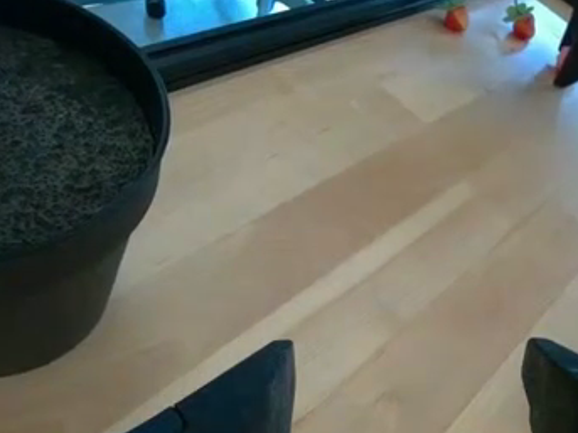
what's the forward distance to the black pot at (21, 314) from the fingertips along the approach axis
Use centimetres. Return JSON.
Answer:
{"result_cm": 5.3}
